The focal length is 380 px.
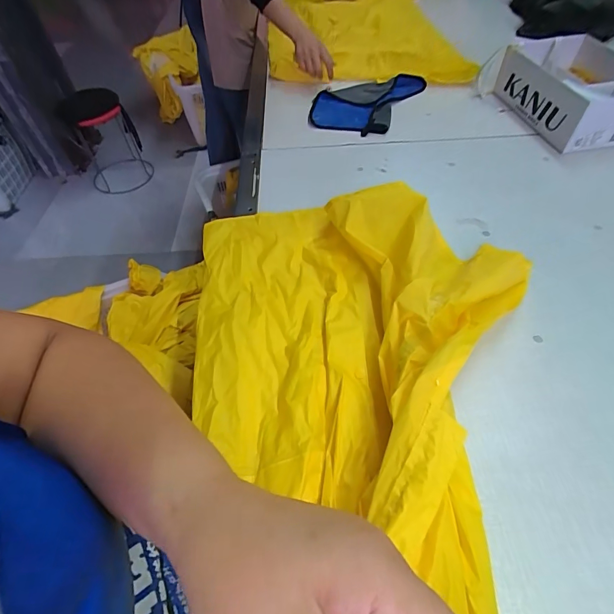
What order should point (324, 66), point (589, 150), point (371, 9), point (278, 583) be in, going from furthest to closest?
point (371, 9) → point (324, 66) → point (589, 150) → point (278, 583)

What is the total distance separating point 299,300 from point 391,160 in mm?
521

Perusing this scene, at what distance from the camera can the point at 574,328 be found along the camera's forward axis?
0.630 m

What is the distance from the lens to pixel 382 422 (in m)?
0.528

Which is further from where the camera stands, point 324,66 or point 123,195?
point 123,195

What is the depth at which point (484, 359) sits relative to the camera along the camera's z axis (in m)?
0.572

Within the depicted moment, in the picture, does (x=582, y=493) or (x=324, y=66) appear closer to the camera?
(x=582, y=493)

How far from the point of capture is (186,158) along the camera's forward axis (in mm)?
2611

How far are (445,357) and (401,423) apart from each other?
0.101 m

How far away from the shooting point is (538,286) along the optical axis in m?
0.692

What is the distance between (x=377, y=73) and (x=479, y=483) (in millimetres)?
1373

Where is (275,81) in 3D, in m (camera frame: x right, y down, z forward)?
(-0.116, -0.825, 1.377)

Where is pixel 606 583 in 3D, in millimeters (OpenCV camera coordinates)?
(325, 300, 409)

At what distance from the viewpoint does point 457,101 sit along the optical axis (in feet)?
3.973

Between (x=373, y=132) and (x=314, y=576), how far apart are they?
1107 millimetres

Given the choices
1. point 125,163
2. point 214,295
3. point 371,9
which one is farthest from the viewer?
point 125,163

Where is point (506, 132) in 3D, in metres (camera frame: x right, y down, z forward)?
(0.551, -0.483, 1.039)

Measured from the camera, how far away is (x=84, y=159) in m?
2.340

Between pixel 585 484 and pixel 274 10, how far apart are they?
5.407 feet

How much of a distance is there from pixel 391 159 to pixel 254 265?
1.610 ft

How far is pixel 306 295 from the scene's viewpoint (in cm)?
65.6

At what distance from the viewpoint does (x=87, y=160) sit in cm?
235.0

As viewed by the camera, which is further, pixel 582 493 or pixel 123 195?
pixel 123 195
